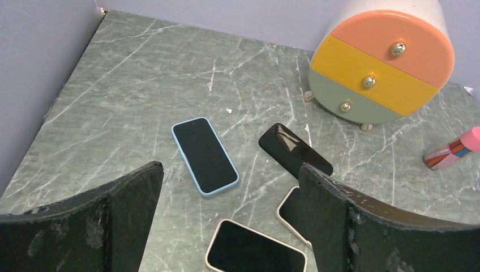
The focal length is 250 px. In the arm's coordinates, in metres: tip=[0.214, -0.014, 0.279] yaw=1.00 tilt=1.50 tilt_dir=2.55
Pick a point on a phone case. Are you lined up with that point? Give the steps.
Phone case: at (228, 185)
Where the gripper would land if it went straight down: (193, 249)
Gap right in the picture: about 0.048 m
Gap up in the picture: about 0.102 m
Picture right, in the arm's axes = (cos(yaw), sin(yaw)) = (cos(1.00), sin(1.00)) = (0.540, 0.841)
Picture up, in the arm's axes = (-sin(yaw), cos(yaw)) = (-0.841, 0.540)
Move = gap right * picture right + gap up * picture up = 0.048 * (0.540, 0.841) + 0.102 * (-0.841, 0.540) = (-0.060, 0.095) m
Target = tip + move = (0.214, -0.014) + (-0.060, 0.095) = (0.154, 0.081) m
Length of the move = sqrt((-0.060)^2 + 0.095^2) = 0.112 m
Lined up (within 0.02 m)? 0.112 >= 0.02, so no
